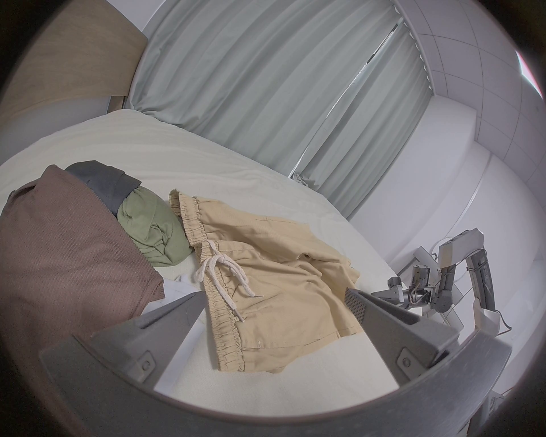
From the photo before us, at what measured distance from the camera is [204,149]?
66.8 centimetres

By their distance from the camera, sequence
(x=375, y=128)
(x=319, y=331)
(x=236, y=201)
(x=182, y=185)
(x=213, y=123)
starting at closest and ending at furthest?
(x=319, y=331) < (x=182, y=185) < (x=236, y=201) < (x=213, y=123) < (x=375, y=128)

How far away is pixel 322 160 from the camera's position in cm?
135.5

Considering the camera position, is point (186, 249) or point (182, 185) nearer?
point (186, 249)

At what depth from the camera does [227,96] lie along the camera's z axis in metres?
0.804

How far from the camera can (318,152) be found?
1339 millimetres

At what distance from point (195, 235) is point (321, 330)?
266 mm

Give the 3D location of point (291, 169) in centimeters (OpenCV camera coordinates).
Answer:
(18.2, -46.1, 135.4)

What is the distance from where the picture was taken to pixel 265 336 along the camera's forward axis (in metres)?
0.156

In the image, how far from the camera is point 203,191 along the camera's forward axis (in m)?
0.364

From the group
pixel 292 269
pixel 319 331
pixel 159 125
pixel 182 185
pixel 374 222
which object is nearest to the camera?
pixel 319 331

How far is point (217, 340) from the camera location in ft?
0.429

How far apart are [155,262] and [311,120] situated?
1353 mm

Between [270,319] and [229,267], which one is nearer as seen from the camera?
[270,319]

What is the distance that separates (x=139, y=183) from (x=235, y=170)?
469 millimetres

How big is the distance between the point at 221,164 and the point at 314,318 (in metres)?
0.650

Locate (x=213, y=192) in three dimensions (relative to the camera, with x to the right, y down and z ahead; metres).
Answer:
(-0.162, -0.072, 0.388)

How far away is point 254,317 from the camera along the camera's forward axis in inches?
6.82

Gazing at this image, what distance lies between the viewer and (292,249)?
26.5 cm

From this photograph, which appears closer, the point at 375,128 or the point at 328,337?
the point at 328,337

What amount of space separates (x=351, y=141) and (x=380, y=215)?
1.147m

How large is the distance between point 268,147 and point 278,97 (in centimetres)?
39.9

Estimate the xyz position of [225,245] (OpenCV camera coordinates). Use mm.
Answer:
(-74, 43, 223)
